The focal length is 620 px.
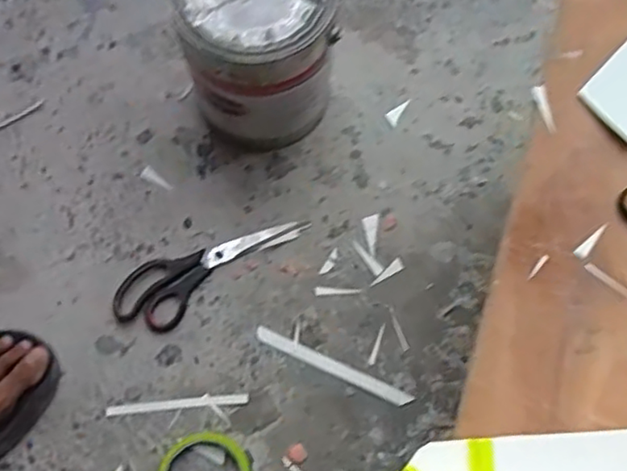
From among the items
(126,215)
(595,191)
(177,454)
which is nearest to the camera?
(595,191)

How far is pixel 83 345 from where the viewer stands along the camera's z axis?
685 millimetres

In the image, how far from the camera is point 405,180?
74.2cm

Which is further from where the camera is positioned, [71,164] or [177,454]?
[71,164]

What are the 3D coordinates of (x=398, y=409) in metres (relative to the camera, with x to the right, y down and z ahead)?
(0.093, 0.191, 0.678)

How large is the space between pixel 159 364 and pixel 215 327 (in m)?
0.073

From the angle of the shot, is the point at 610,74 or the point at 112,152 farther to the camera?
the point at 112,152

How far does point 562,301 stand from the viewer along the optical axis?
1.540ft

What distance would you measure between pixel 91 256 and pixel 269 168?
23.1cm

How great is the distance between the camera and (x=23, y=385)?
0.644 m

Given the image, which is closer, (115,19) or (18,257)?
(18,257)

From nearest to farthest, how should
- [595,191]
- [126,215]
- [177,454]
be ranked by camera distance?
1. [595,191]
2. [177,454]
3. [126,215]

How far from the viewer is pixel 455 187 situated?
74.3cm

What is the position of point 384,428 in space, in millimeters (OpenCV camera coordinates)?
(77, 210, 670)

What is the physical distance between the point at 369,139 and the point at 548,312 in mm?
358

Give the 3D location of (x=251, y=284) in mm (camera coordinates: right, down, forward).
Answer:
(-72, 56, 708)

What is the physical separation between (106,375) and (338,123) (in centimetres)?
39.7

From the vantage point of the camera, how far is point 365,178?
0.743 metres

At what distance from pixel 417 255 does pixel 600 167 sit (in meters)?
0.263

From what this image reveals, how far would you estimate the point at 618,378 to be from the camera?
452 mm

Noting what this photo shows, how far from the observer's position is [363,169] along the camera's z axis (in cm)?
74.7

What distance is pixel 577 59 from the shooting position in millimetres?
518

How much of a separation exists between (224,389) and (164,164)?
0.276m
